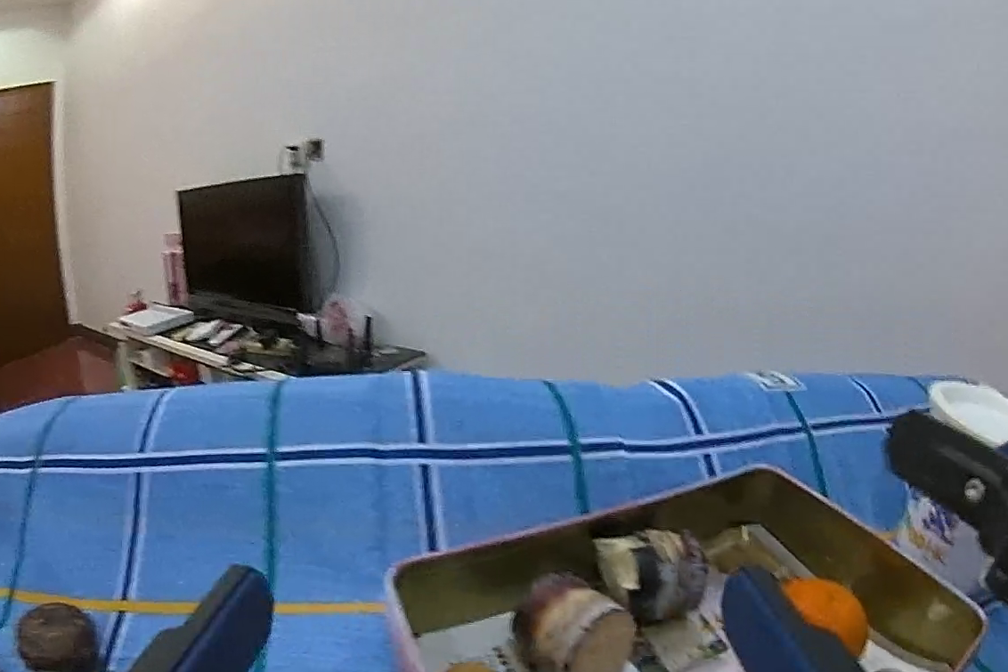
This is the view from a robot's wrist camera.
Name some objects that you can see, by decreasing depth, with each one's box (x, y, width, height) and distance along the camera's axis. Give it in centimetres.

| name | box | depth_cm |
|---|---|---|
| white tv stand | [104, 320, 323, 71] | 197.4 |
| black television | [177, 174, 143, 146] | 166.9 |
| orange fruit | [783, 578, 86, 79] | 17.6 |

